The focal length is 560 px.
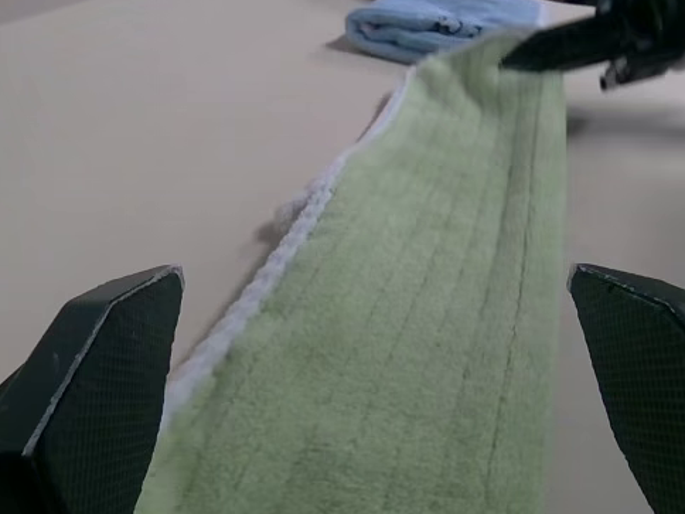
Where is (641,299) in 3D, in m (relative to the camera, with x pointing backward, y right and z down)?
(-0.080, 0.043, 0.006)

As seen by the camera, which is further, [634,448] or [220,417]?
[220,417]

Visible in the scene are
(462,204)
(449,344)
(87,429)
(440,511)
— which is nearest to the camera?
(87,429)

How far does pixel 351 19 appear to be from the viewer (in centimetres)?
47.0

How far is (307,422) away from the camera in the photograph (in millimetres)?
160

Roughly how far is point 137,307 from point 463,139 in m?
0.272

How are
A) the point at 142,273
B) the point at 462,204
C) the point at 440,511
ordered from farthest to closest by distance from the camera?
the point at 462,204, the point at 440,511, the point at 142,273

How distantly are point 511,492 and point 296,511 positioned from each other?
5.9 centimetres

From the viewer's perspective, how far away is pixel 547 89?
1.193ft

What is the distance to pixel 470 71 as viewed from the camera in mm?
373

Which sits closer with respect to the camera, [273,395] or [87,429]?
[87,429]

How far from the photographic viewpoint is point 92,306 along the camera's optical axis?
7.3cm

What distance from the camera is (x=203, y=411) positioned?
6.26 inches

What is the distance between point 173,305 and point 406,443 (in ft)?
0.298

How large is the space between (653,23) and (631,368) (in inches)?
11.97

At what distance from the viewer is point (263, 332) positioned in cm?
18.3

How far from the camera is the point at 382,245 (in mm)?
231

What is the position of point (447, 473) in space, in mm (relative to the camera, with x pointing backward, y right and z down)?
(-156, 29, 60)

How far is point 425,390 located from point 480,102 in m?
0.241

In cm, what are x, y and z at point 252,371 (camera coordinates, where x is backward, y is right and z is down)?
(-17.1, -2.7, 3.5)

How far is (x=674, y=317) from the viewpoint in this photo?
7.3 cm

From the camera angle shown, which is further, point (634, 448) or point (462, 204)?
point (462, 204)

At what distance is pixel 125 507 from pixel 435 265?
171 mm
